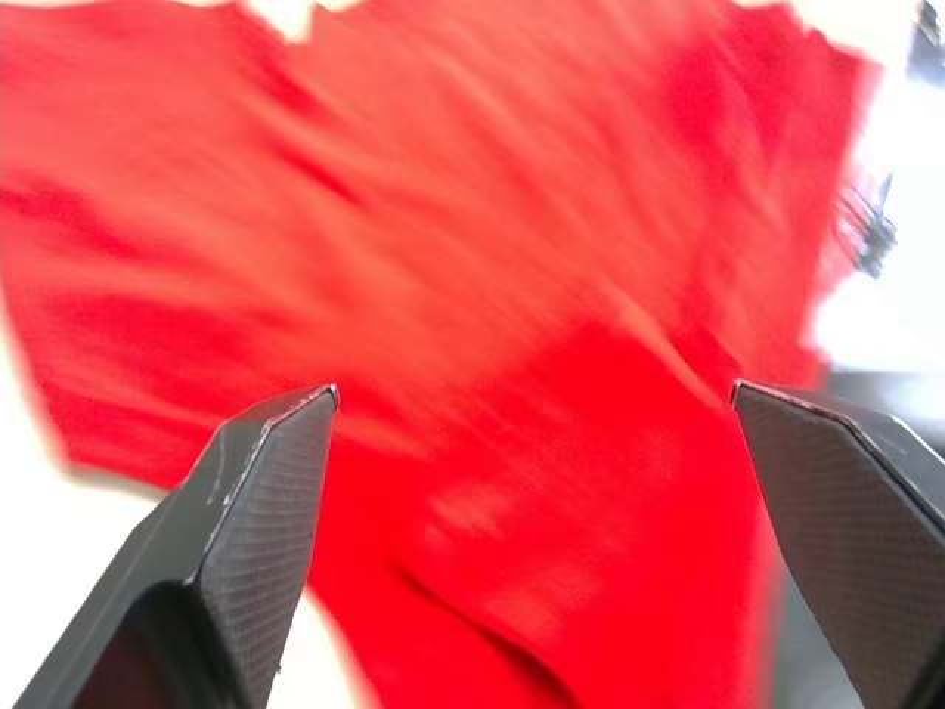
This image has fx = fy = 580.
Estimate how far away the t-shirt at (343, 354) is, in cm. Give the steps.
Physical span: about 27.1 cm
Edge pixels: (22, 354), (814, 354)
Span in pixels = 814 - 22 = 792 px
Depth = focal length * physical span / span in pixels = 580 * 27.1 / 792 = 19.8 cm
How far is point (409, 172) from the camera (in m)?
0.241
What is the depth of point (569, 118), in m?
0.275
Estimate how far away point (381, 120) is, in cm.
25.7
